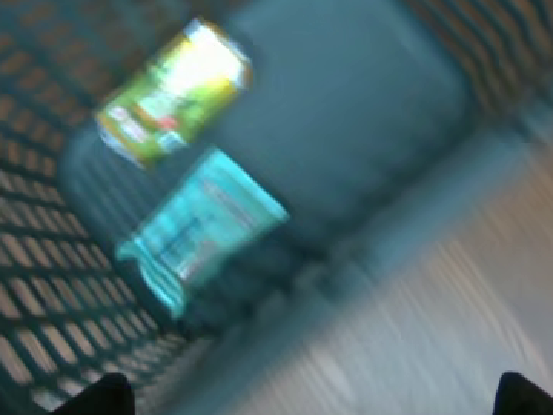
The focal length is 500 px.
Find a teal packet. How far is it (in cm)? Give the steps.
Position in the image: (218, 212)
Opposite edges: (146, 281), (252, 180)
Span in pixels = sqrt((252 - 146)^2 + (281 - 180)^2) = 146 px
Physical span ≈ 12.7 cm
Depth = focal length * physical span / span in pixels = 500 * 12.7 / 146 = 43.5 cm
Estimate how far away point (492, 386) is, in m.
0.46
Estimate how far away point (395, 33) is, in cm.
47.7
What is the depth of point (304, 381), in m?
0.46
